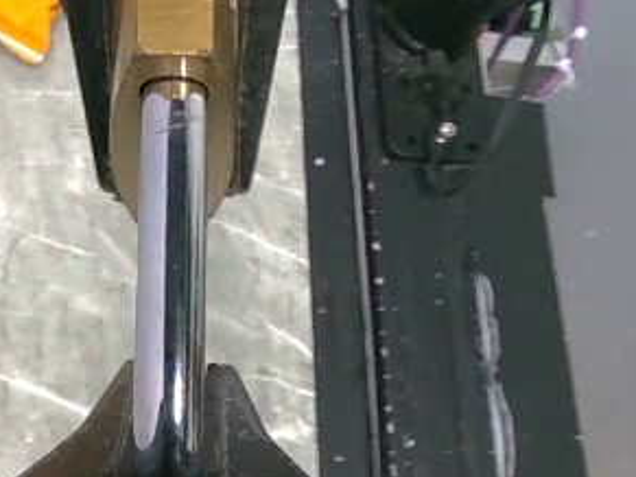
> Let me know whether the spot at column 313, row 394 is farther from the camera than 1000 millimetres.
No
> Please give distance of the spot at column 370, row 51 from the spot at column 357, row 257. I need it in mm. No need to be exact.
About 132 millimetres
> Tell me the distance from the camera to the spot at column 147, row 49. I need it in mm. No need to be exact.
About 93 millimetres
> The spot at column 350, row 77 is how far from the spot at column 147, row 49, in mm? No need to be exact.
About 459 millimetres
> What's the z-distance of the spot at column 357, row 257 from the camera, in mm? No need to be exact.
About 504 millimetres
> What's the camera's distance to the spot at column 167, row 154, in mm? No need to be exact.
About 95 millimetres
> What's the distance between the spot at column 313, row 394 and the spot at column 462, row 259, in mm? No need to be exact.
About 125 millimetres
> What depth would a depth sensor at the camera report for the spot at column 350, row 77, in mm? No need to be exact.
About 544 millimetres
